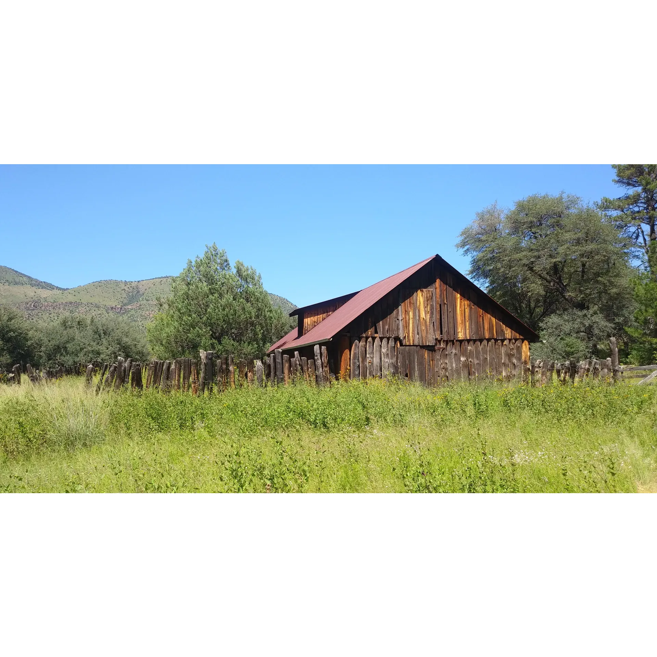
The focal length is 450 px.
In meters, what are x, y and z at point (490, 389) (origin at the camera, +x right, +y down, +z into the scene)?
(4.29, 1.63, 11.90)

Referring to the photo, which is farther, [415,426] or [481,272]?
[481,272]

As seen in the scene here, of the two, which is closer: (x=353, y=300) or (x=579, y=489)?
(x=579, y=489)

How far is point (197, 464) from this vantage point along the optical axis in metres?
6.34

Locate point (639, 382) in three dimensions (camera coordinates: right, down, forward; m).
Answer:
(8.29, 1.45, 11.97)

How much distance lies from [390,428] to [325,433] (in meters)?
1.18

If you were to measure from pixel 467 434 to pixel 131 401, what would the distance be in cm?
720

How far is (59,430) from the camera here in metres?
8.06

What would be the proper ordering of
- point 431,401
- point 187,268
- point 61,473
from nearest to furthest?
point 61,473
point 431,401
point 187,268

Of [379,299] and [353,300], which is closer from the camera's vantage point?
[379,299]

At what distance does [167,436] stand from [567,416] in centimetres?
758

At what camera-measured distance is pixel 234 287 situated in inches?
1027

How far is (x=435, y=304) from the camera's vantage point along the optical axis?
15976 millimetres

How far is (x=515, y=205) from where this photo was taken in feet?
88.2

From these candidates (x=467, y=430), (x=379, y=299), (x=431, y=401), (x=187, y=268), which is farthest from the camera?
(x=187, y=268)

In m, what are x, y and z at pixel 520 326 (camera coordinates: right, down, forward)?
(7.20, -0.08, 16.84)

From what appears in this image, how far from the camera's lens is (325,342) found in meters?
16.1

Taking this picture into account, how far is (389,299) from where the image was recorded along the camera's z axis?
15.7 metres

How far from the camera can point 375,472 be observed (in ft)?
18.6

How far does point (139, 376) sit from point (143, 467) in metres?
6.89

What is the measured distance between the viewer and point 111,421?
889 centimetres

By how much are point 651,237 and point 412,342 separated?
1491 centimetres

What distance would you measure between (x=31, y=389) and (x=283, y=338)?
16.7 m
